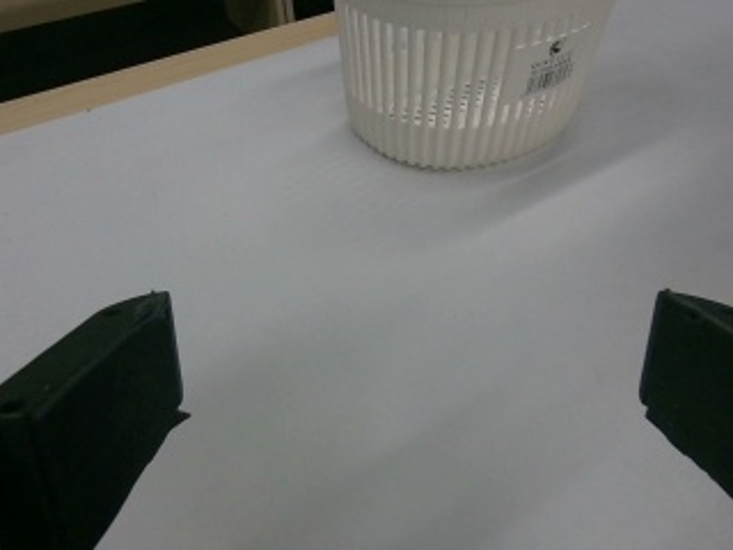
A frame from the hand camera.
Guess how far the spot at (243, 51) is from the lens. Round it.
about 44 cm
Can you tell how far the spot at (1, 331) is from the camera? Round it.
about 22 cm
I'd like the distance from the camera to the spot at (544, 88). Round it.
about 26 cm
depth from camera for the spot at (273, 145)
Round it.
about 32 cm
